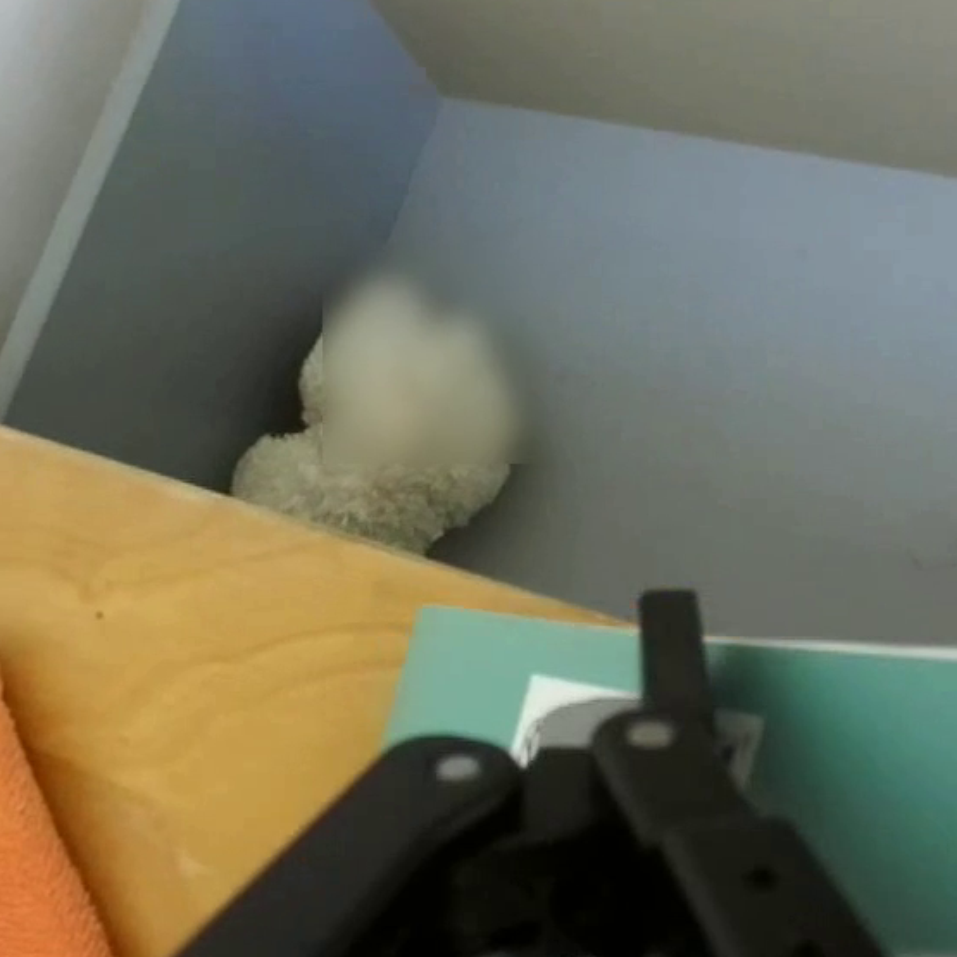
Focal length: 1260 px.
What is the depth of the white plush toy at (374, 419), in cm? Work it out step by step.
True size ≈ 8.7 cm
Edge pixels: (300, 375), (496, 492)
Apparent size = √((496 - 300)² + (492 - 375)²) = 228 px
Distance = focal length × true size / apparent size = 1260 × 8.7 / 228 = 48.1 cm
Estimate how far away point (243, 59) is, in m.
0.461
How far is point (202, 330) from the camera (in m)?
0.477
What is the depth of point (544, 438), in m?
0.522
